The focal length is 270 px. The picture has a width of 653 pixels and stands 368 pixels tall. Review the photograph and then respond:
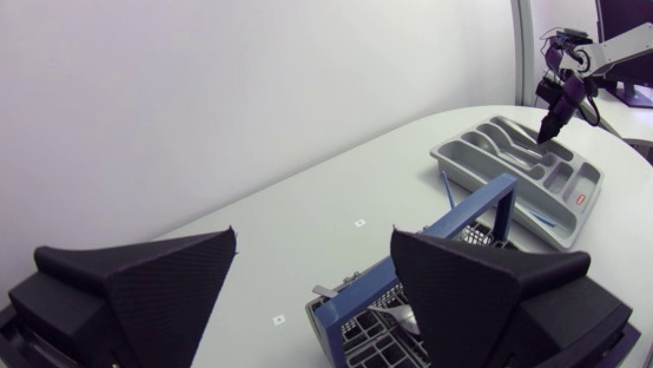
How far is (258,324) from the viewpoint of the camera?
14.38 inches

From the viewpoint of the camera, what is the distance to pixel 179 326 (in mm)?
63

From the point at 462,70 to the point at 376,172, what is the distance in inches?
23.80

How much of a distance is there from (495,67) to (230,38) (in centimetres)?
107.9

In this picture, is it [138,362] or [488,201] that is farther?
[488,201]

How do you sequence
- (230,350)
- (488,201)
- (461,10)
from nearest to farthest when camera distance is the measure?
1. (488,201)
2. (230,350)
3. (461,10)

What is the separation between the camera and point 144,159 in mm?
518

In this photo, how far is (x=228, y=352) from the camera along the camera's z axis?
0.328m

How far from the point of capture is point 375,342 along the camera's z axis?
0.667 feet

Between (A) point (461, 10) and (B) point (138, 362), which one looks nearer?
(B) point (138, 362)

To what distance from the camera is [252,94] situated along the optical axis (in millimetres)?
579

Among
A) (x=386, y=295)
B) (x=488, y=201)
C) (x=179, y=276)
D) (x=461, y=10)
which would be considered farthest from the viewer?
(x=461, y=10)

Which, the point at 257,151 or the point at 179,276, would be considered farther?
the point at 257,151

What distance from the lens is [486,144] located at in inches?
21.49

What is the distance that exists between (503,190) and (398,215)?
0.313 m

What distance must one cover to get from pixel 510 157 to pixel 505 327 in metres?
0.640

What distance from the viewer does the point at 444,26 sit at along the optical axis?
734mm

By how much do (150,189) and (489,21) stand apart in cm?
134.5

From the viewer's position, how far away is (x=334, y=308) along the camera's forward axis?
0.153 metres

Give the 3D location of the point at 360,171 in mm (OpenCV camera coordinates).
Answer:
(82, -30, 647)

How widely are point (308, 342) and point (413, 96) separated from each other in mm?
747

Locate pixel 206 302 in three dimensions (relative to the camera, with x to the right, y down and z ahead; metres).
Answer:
(-0.040, 0.041, 0.079)

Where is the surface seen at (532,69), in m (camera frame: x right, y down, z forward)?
(0.718, -0.377, 0.653)
